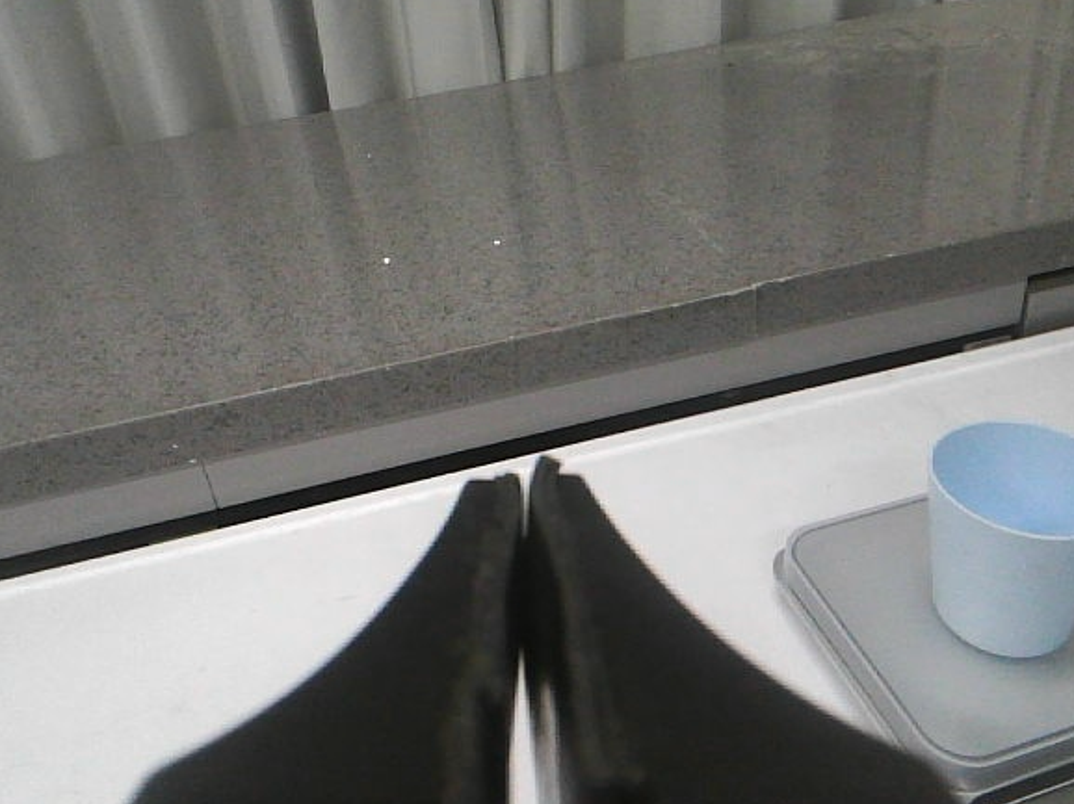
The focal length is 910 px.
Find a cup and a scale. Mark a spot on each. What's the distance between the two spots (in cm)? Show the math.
Cup: pixel (1022, 494), depth ≈ 40.9 cm
Scale: pixel (1017, 732), depth ≈ 37.5 cm
Difference across the image ≈ 9.3 cm
Depth difference = 40.9 − 37.5 = 3.4 cm
Distance = √(difference across the image² + depth difference²) = √(9.3² + 3.4²) = 9.9 cm
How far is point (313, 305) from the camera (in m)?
0.649
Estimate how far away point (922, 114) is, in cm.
85.1
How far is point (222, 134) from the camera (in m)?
1.081
